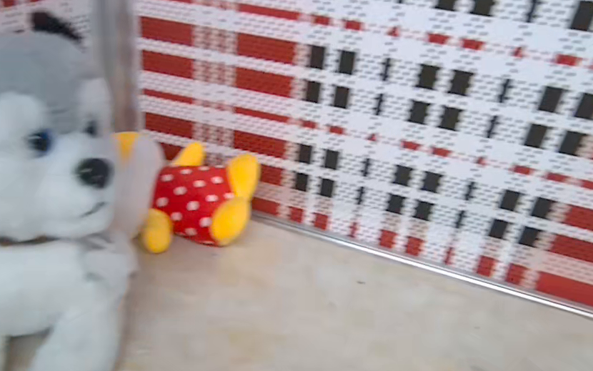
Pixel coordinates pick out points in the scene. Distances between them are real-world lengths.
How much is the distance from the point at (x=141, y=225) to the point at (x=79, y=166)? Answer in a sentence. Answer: The point at (x=141, y=225) and the point at (x=79, y=166) sit about 213 mm from each other.
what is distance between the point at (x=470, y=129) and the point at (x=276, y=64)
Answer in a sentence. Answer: The vector from the point at (x=470, y=129) to the point at (x=276, y=64) has a length of 206 mm.
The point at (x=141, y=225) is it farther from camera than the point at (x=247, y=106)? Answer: no
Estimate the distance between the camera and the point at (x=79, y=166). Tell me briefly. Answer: The camera depth at the point at (x=79, y=166) is 253 mm.
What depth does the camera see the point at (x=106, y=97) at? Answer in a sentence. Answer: The estimated depth of the point at (x=106, y=97) from the camera is 289 mm.
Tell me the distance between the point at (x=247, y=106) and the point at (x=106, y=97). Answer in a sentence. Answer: Between the point at (x=247, y=106) and the point at (x=106, y=97), the distance is 271 mm.
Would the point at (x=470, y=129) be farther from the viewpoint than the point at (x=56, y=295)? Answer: yes
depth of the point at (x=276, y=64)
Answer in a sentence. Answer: The distance between the lens and the point at (x=276, y=64) is 524 mm.
